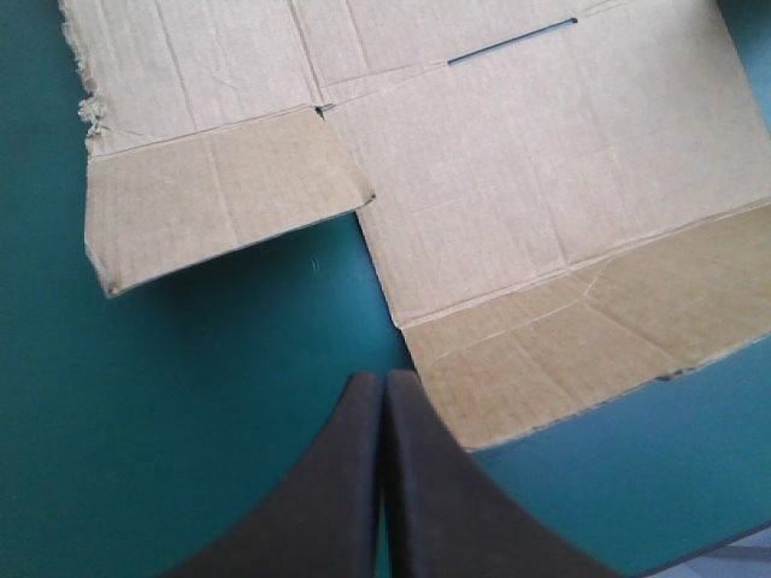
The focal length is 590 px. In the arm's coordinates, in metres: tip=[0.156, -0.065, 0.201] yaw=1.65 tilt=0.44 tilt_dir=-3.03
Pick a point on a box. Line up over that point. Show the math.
Box: pixel (530, 205)
Where the gripper would land: (389, 358)
Gap right in the image ≈ 0.061 m
Gap up in the image ≈ 0.062 m
Image right, in the arm's axes = (cos(yaw), sin(yaw)) = (cos(1.65), sin(1.65)) = (-0.079, 0.997)
Image up, in the arm's axes = (-sin(yaw), cos(yaw)) = (-0.997, -0.079)
Move = gap right × image right + gap up × image up = 0.061 × (-0.079, 0.997) + 0.062 × (-0.997, -0.079) = (-0.067, 0.056) m
New position = tip + move = (0.156, -0.065) + (-0.067, 0.056) = (0.089, -0.009) m
Distance to move = √((-0.067)² + 0.056²) = 0.087 m
Already lined up (within 0.02 m)? 0.087 ≥ 0.02, so no
